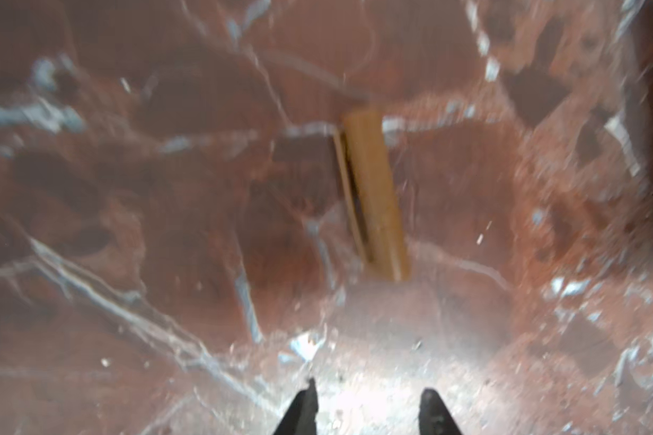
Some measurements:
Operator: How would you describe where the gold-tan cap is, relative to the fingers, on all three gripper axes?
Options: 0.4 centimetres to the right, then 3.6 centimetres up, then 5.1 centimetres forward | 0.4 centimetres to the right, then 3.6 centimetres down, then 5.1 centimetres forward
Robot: 0.4 centimetres to the right, then 3.6 centimetres up, then 5.1 centimetres forward
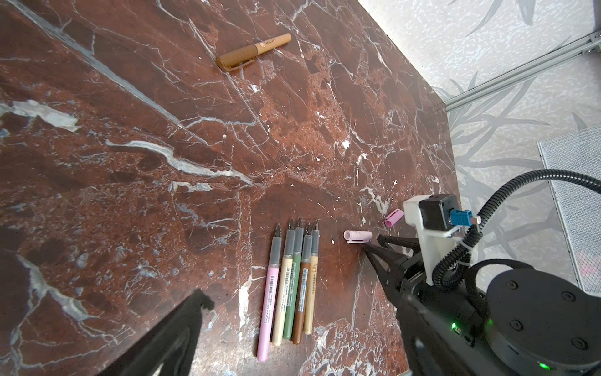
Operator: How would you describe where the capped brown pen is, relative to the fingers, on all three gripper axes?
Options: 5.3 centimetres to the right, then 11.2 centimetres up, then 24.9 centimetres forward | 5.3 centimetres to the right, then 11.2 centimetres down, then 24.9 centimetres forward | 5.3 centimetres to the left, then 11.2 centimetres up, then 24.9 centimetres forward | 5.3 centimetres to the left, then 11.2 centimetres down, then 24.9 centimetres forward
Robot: 5.3 centimetres to the left, then 11.2 centimetres up, then 24.9 centimetres forward
